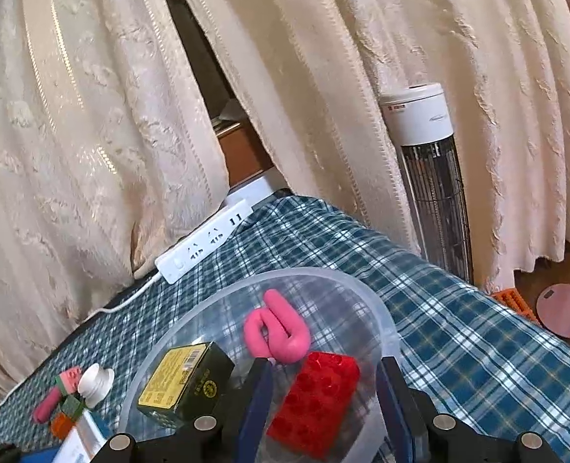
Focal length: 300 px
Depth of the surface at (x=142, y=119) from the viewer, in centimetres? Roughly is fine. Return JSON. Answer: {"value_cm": 37}
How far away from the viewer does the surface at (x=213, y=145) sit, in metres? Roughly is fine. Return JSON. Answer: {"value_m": 0.45}
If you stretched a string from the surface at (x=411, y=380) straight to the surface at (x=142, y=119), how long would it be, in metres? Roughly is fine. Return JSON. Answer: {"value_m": 0.43}
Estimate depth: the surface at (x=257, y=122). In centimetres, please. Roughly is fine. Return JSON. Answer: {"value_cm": 51}
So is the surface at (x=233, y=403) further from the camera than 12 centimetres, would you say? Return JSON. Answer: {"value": false}
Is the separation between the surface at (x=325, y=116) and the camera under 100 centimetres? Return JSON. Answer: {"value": true}
